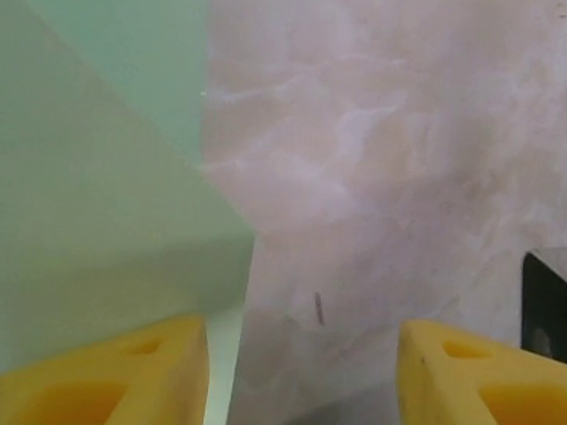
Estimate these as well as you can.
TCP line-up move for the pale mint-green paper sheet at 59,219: 0.035 meters left, then 0.024 meters up
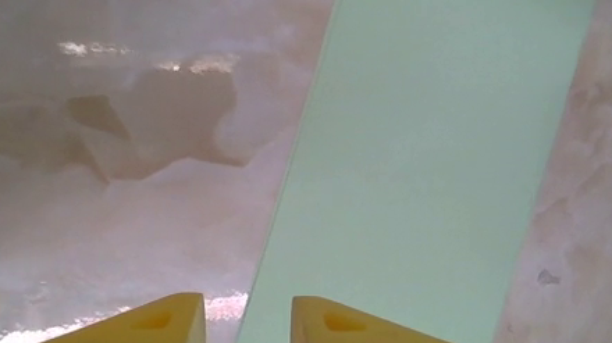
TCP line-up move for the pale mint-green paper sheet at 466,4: 0.065 meters right, then 0.032 meters up
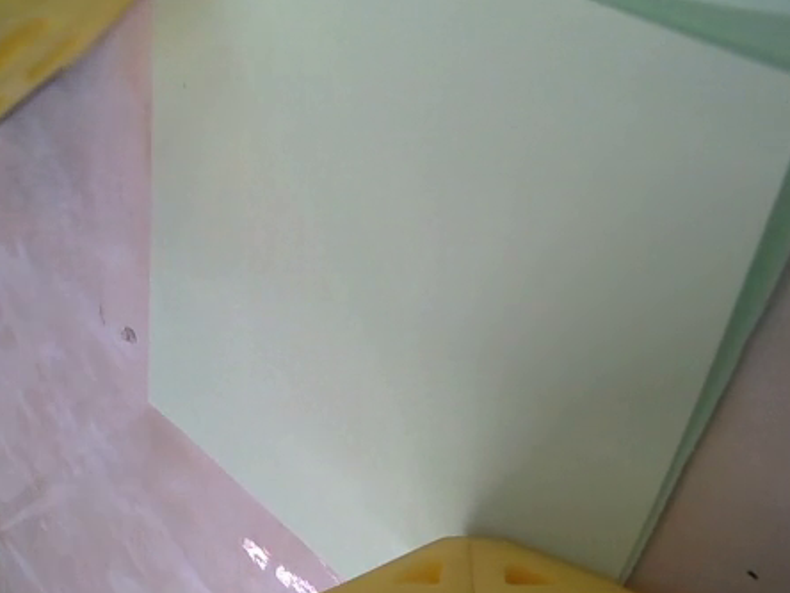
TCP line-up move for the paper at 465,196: 0.002 meters left, then 0.050 meters up
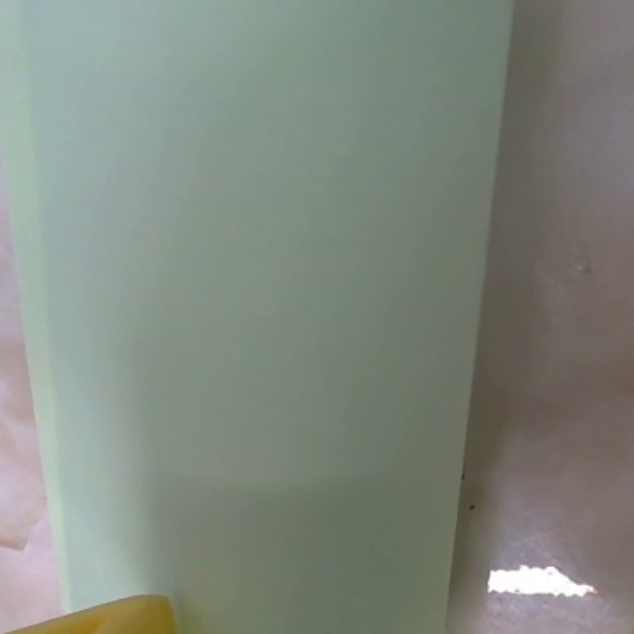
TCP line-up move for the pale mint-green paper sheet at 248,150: 0.022 meters left, then 0.061 meters up
